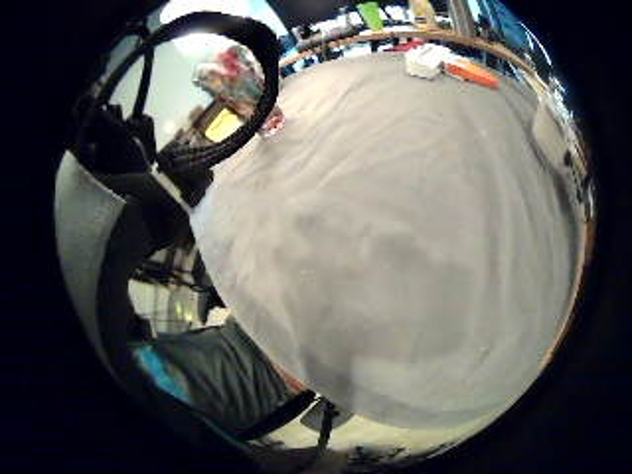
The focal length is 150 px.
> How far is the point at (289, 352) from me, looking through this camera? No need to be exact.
0.14 m
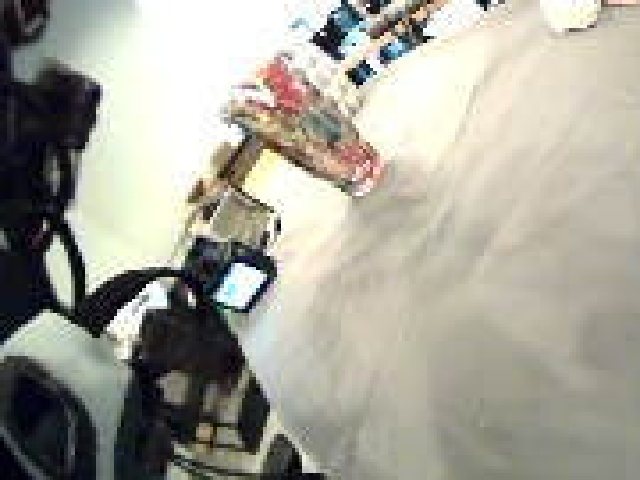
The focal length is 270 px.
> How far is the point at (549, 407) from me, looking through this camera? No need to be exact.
0.11 m
